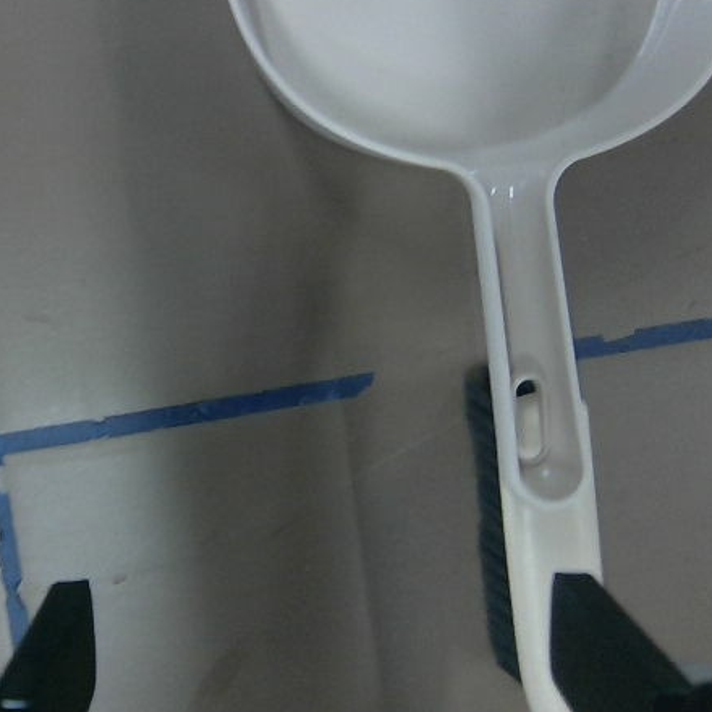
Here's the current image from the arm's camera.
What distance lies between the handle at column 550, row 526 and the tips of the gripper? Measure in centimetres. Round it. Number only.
18
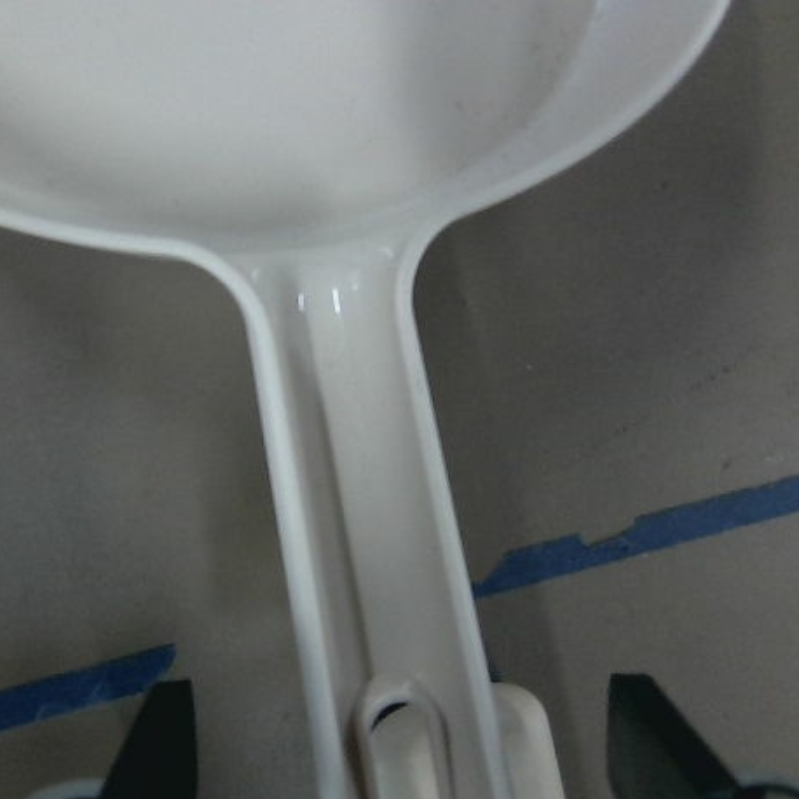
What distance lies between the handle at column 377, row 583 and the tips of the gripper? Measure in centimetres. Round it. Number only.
4
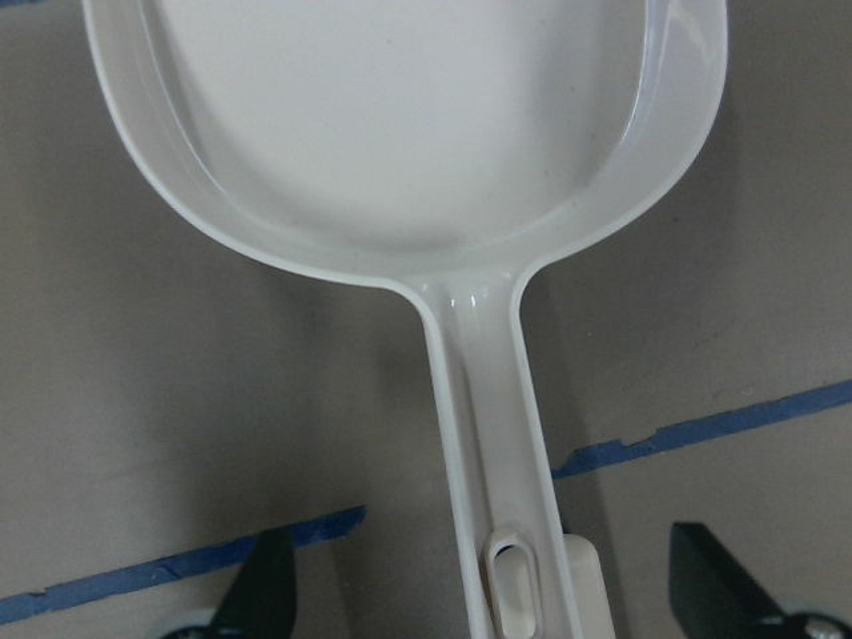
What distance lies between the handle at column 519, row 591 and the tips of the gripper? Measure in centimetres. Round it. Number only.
3
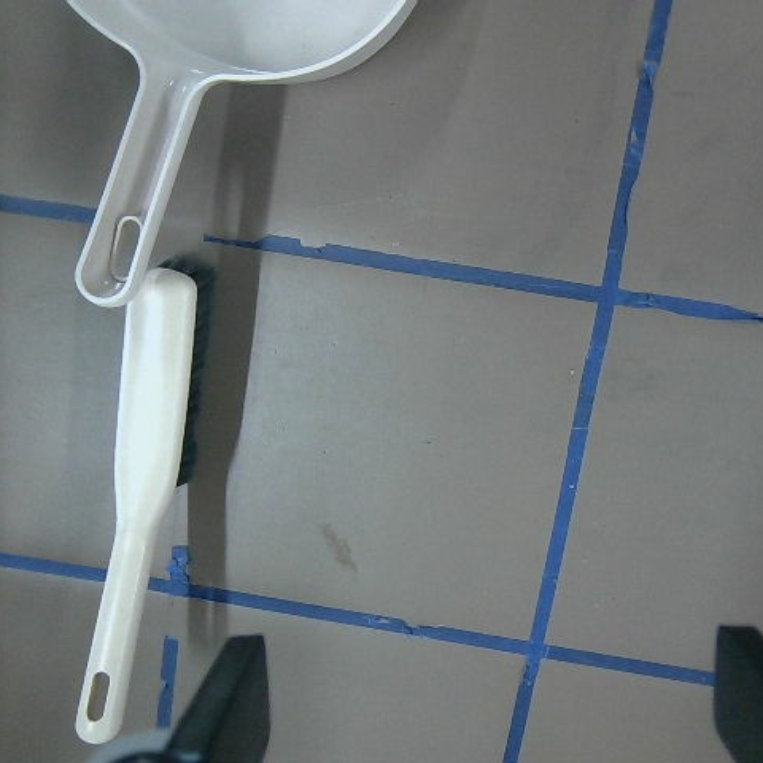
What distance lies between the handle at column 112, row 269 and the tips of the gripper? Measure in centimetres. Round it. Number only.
31
